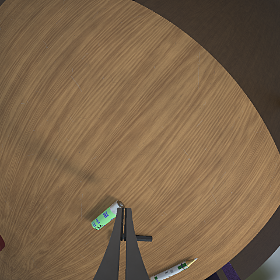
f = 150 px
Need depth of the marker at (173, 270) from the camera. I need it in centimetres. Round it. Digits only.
18
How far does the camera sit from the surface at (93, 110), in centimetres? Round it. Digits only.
15
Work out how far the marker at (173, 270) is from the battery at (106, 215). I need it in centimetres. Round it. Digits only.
18
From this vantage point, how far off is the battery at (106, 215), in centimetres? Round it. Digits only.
15
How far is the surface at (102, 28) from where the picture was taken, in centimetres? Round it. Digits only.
14
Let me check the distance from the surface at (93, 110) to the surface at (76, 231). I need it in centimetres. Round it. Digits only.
17
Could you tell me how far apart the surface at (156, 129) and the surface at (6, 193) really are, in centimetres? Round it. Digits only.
25
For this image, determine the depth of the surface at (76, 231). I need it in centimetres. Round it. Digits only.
17
